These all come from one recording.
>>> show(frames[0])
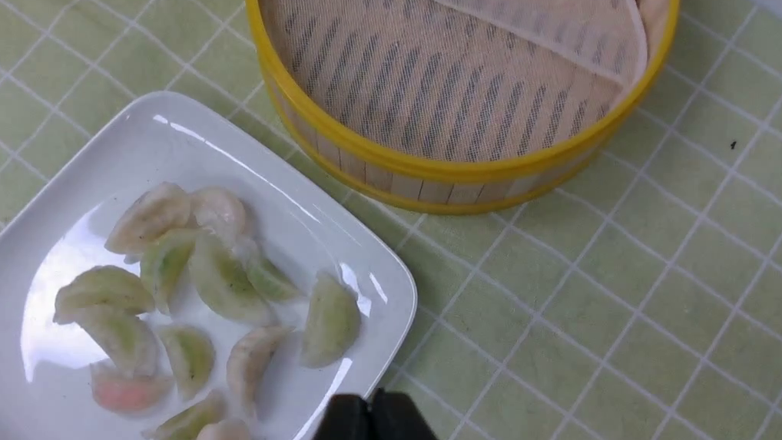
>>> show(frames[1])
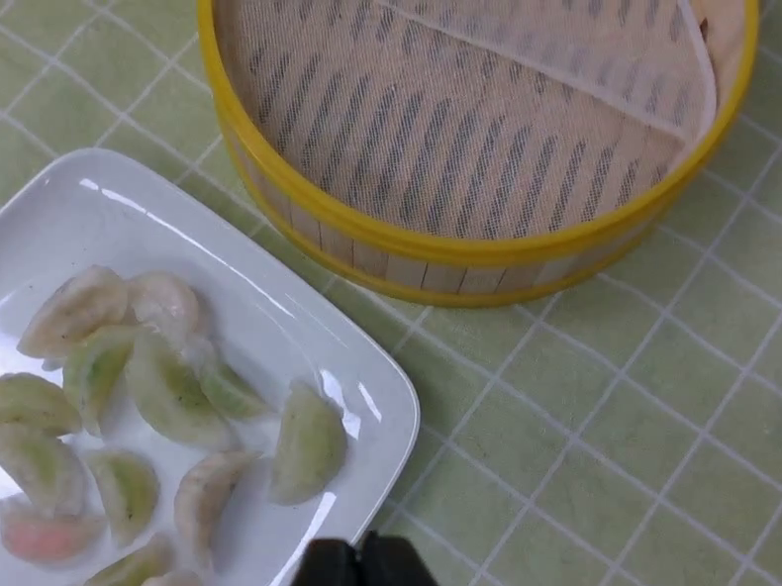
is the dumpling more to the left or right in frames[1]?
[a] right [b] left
b
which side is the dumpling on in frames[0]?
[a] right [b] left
b
